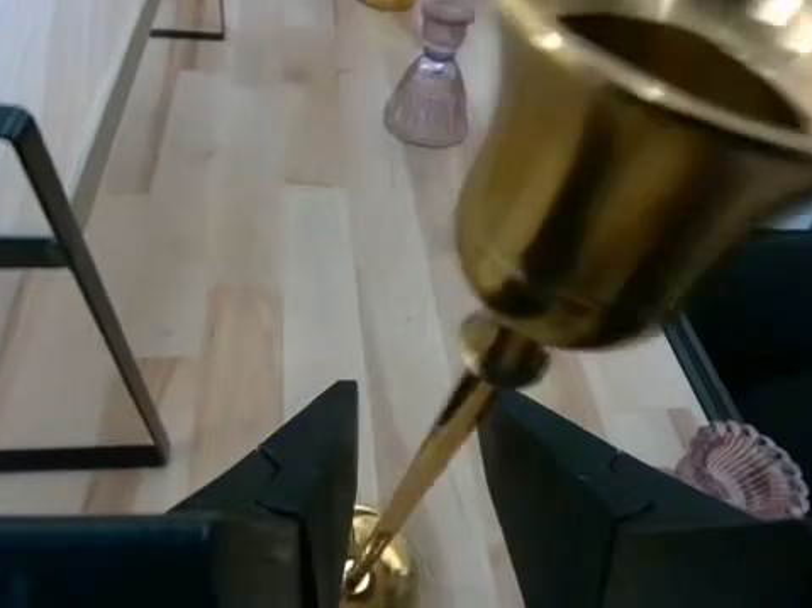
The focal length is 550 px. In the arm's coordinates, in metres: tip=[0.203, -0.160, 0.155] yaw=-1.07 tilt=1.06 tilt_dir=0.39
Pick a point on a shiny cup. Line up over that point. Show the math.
Shiny cup: pixel (629, 160)
Spot straight below the gripper: (320, 592)
Error right in the image ≈ -0.001 m
Error up in the image ≈ -0.014 m, after correcting for the viewing angle (in raw pixels, the point is above the landing spot)
Image right, in the arm's axes = (cos(yaw), sin(yaw)) = (cos(-1.07), sin(-1.07)) = (0.480, -0.877)
Image up, in the arm's axes = (-sin(yaw), cos(yaw)) = (0.877, 0.480)
Move = error right × image right + error up × image up = -0.001 × (0.480, -0.877) + (-0.014) × (0.877, 0.480) = (-0.013, -0.006) m
Target = tip + move = (0.203, -0.160) + (-0.013, -0.006) = (0.190, -0.166) m
Distance to move = √((-0.013)² + (-0.006)²) = 0.014 m
Already lined up (within 0.02 m)? 0.014 < 0.02, so yes
